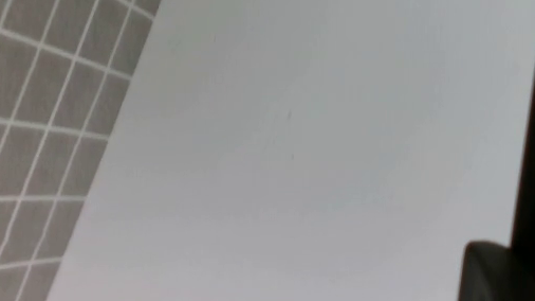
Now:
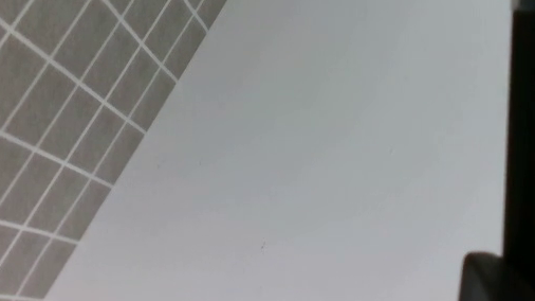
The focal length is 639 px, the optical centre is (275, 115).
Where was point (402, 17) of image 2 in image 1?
out of view
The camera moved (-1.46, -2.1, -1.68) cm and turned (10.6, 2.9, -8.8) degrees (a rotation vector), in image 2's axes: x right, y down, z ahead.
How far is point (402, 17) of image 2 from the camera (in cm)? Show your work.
Same point in image 1: out of view, so can't triangulate
Depth ≈ 54.3 cm
